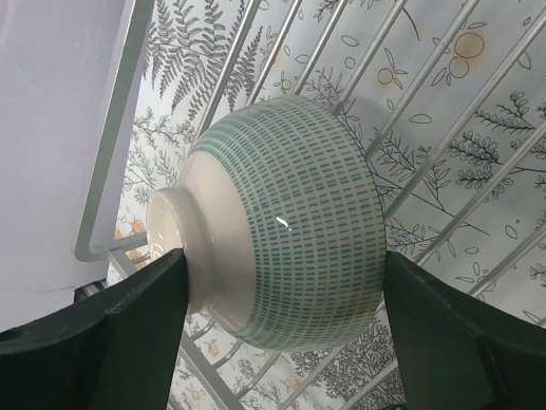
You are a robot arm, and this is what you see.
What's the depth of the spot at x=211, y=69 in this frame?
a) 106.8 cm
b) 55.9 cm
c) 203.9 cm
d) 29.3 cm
d
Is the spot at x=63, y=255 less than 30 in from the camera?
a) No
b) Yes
b
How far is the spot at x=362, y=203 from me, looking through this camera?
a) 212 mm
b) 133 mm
b
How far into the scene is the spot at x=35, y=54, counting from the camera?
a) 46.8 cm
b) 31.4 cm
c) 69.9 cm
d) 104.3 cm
b
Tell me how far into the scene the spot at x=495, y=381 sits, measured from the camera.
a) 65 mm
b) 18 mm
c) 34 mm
a
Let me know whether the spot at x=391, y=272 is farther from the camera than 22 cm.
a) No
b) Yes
a
